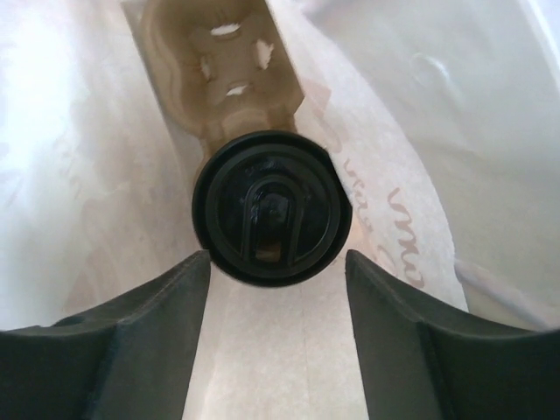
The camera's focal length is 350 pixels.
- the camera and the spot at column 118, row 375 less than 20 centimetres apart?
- yep
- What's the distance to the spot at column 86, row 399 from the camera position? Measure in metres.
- I'd estimate 0.061 metres.
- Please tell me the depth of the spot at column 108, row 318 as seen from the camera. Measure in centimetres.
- Roughly 7.8 centimetres from the viewpoint.
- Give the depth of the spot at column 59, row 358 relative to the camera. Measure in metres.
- Somewhere near 0.050 metres.
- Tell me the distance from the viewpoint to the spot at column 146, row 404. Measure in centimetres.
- I'd say 8.2 centimetres.
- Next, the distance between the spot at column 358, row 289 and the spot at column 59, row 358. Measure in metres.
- 0.097 metres or so.
